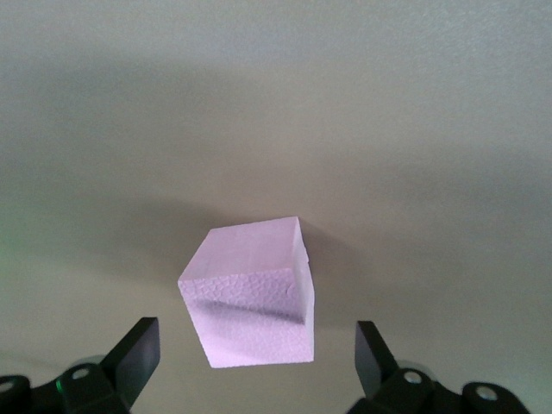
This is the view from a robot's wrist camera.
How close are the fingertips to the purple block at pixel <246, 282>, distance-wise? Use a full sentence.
Right now, the purple block at pixel <246, 282> is 29 mm from the gripper tips.
